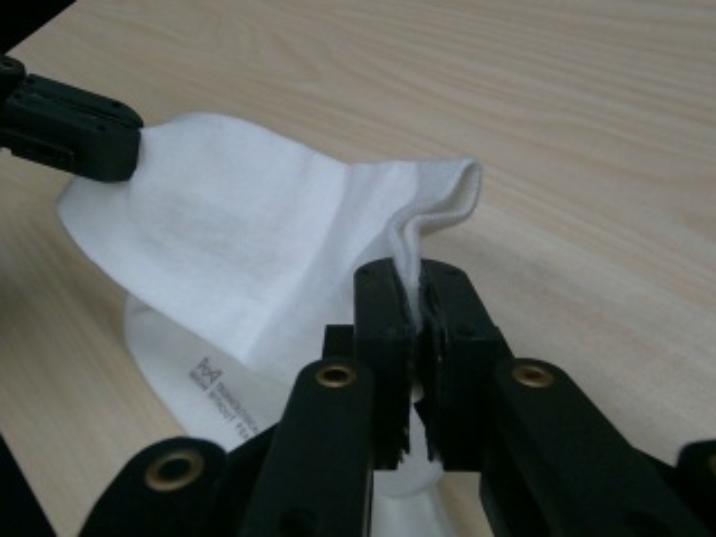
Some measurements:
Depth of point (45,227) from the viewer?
27.8 centimetres
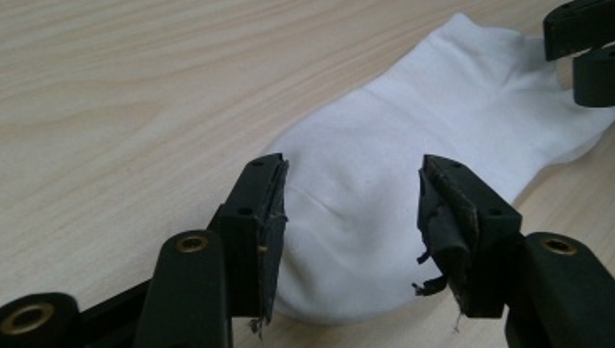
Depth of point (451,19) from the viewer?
19.8 centimetres
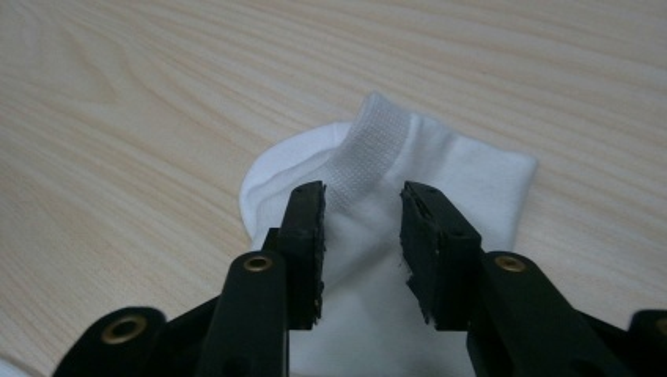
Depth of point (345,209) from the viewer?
9.9 centimetres
